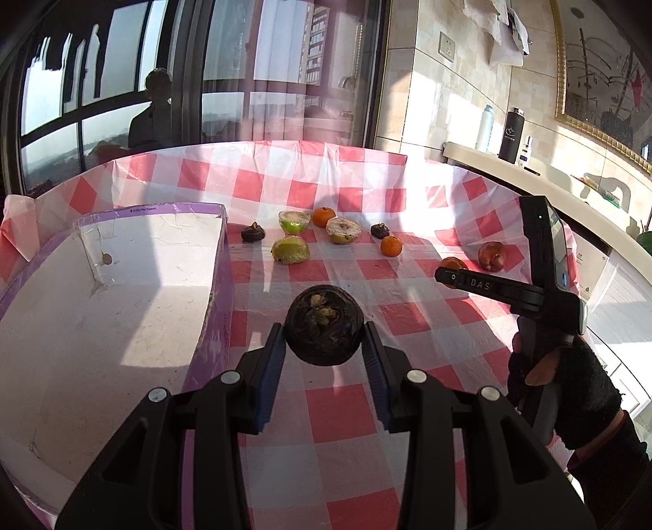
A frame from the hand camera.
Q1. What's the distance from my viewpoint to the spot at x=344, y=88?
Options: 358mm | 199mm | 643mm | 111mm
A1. 643mm

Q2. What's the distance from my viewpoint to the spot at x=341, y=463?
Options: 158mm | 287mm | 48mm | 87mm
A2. 158mm

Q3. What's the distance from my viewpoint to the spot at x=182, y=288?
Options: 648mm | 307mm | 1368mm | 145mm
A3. 307mm

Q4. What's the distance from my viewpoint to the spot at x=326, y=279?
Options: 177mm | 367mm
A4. 367mm

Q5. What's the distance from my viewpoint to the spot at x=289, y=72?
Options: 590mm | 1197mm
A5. 590mm

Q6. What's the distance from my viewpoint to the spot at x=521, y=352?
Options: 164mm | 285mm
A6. 164mm

